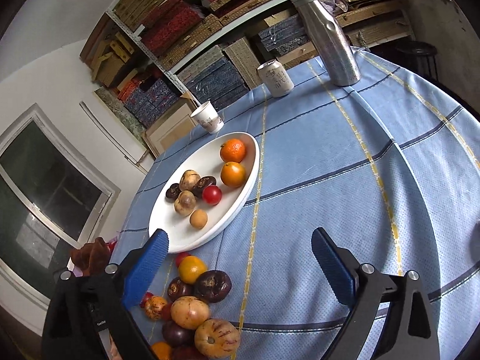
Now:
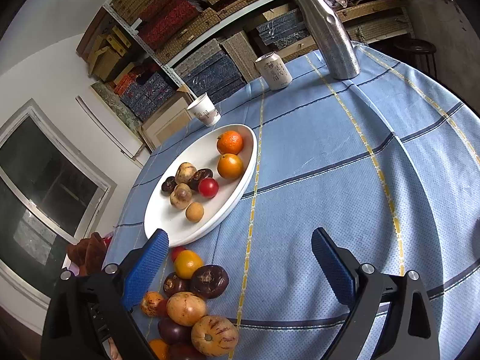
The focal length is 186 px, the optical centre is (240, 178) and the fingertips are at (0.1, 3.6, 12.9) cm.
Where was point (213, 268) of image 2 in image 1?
[216, 273]
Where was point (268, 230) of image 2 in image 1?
[270, 236]
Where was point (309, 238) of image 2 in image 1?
[310, 244]
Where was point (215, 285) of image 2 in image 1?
[218, 289]
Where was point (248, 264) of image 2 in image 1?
[250, 269]
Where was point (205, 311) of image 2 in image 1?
[209, 315]
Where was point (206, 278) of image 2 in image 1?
[210, 283]
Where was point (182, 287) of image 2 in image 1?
[186, 291]
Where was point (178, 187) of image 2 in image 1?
[182, 194]
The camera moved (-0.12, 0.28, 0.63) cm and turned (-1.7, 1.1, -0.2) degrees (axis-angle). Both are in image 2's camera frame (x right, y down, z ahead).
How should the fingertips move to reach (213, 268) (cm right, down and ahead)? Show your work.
In image 1: (216, 273)
Lens distortion: too large to triangulate
Depth ≈ 18.5 cm
Right of the camera ≈ -3.0 cm
Down from the camera ≈ 9.8 cm
From the fingertips = (right, down, depth) - fingertips = (-3.0, 9.8, 18.5) - (0.1, 3.6, 12.9) = (-3.1, 6.2, 5.6) cm
Is that point where the fingertips would close? no
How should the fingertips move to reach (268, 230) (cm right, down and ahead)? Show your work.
In image 1: (270, 236)
Lens distortion: small
With the camera's turn undone = (270, 236) rotated by (1.7, -1.1, 0.2) degrees = (266, 230)
Parallax in x = 266 - 268 = -2 px, too small to triangulate
Depth ≈ 20.0 cm
Right of the camera = (x - centre x) · depth / focal length = (268 - 240) · 20.0 / 186 = 3.0 cm
Down from the camera = (y - centre y) · depth / focal length = (230 - 178) · 20.0 / 186 = 5.6 cm
From the fingertips = (right, down, depth) - fingertips = (3.0, 5.6, 20.0) - (0.1, 3.6, 12.9) = (2.9, 2.0, 7.1) cm
Is that point where the fingertips would close? no
